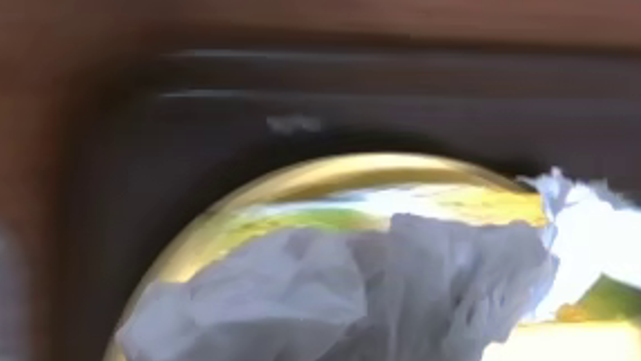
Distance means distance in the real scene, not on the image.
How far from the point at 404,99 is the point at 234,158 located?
7.0 cm

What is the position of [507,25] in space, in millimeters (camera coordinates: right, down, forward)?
(73, -62, 302)

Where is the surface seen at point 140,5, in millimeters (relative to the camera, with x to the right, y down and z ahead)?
(-66, -64, 258)

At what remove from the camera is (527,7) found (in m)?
0.307

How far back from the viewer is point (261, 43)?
10.56 inches

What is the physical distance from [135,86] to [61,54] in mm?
29

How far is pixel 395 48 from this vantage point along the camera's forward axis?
0.932ft

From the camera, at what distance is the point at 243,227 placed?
0.747ft

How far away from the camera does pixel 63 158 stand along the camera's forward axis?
239 millimetres

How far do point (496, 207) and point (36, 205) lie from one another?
15.6cm

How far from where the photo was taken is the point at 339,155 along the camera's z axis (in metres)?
0.269

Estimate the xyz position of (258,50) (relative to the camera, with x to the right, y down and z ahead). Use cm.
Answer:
(-2.3, -4.8, 26.7)

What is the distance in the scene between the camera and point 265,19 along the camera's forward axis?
0.272m

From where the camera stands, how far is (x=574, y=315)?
0.277 metres

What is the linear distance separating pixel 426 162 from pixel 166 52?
3.90 inches

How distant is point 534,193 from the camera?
0.927 ft
